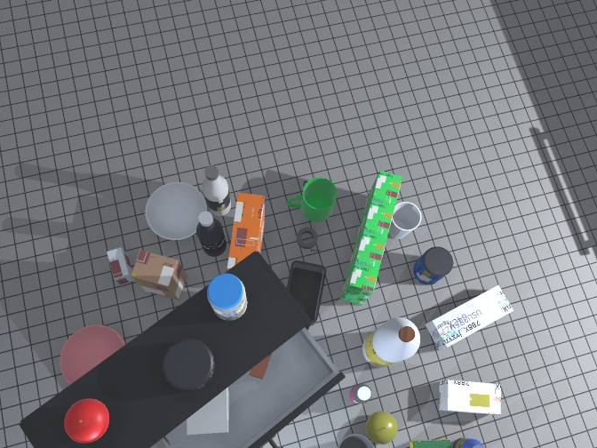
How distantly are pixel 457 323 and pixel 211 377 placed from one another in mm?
659

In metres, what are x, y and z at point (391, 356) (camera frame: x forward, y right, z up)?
(1.270, 0.191, -0.274)

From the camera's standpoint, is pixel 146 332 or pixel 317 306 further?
pixel 317 306

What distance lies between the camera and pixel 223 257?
155.5cm

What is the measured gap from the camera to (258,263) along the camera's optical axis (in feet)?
3.704

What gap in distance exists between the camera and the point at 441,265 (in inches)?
57.51

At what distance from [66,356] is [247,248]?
504 mm

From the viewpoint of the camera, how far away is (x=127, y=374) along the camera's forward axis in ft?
3.488

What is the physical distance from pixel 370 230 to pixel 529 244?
483 millimetres

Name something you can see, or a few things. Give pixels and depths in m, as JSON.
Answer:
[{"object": "bottle", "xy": [216, 192], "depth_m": 1.437}, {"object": "box", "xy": [247, 228], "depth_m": 1.365}]

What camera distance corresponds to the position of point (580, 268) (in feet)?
5.216

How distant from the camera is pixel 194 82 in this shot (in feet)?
5.549

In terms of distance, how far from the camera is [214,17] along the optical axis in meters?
1.753

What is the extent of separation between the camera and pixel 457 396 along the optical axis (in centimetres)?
141.1

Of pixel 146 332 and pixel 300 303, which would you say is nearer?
pixel 146 332

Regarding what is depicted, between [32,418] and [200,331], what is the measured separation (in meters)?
0.304

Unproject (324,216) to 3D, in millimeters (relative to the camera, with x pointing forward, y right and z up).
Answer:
(1558, 66, 19)

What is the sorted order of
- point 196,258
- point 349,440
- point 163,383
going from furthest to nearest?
point 196,258, point 349,440, point 163,383
